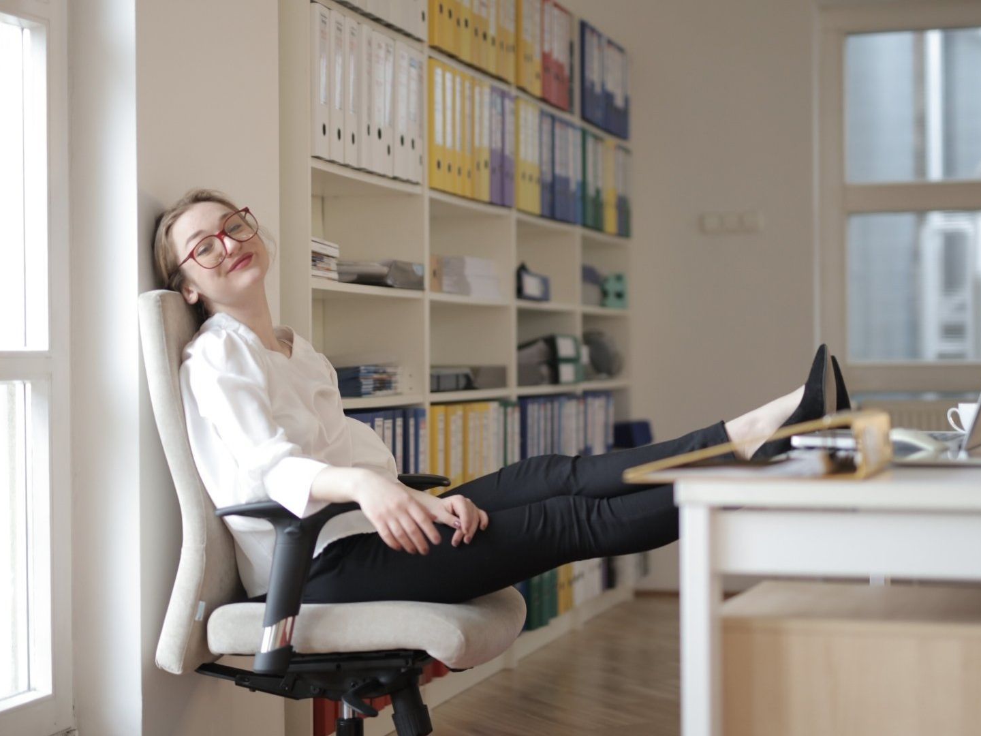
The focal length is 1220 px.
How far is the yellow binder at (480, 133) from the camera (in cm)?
368.0
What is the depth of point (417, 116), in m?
3.28
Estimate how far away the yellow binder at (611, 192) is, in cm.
479.3
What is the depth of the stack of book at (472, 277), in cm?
361.5
